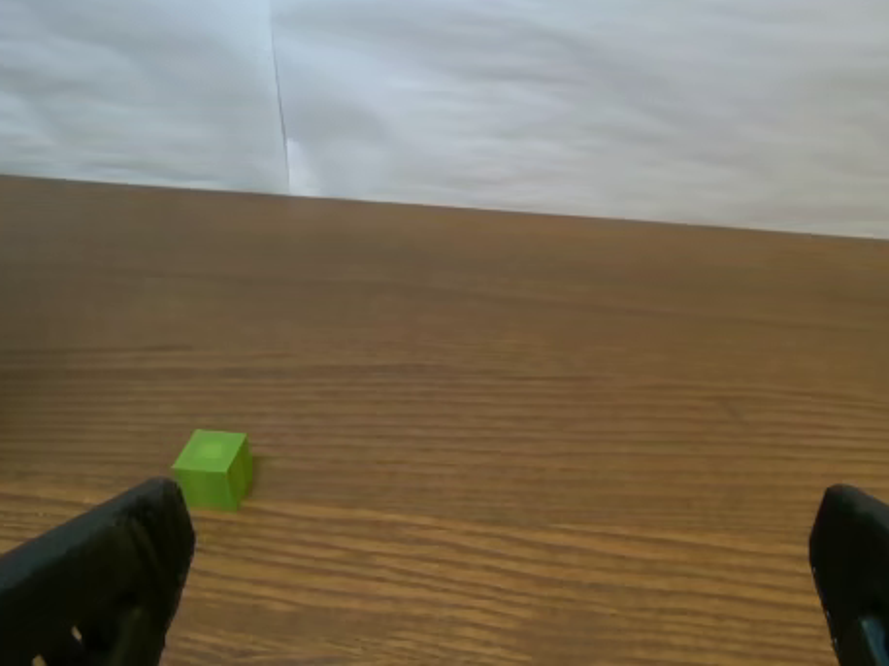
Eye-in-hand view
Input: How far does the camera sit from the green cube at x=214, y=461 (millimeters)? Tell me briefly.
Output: The camera is 305 mm from the green cube at x=214, y=461.
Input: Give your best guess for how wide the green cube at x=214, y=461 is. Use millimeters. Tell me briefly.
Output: Around 36 mm across.
